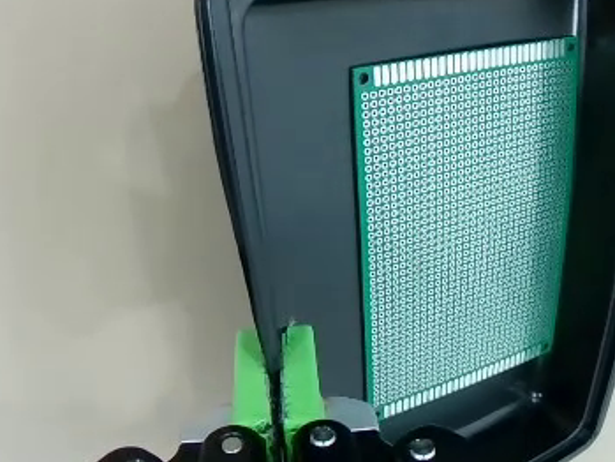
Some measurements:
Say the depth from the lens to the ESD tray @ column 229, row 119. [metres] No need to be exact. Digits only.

0.12

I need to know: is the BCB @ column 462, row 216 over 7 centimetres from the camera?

Yes.

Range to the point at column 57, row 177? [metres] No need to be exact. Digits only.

0.16

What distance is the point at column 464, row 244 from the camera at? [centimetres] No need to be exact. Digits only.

19

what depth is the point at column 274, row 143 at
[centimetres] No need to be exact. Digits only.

15

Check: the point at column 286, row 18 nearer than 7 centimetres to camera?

No.

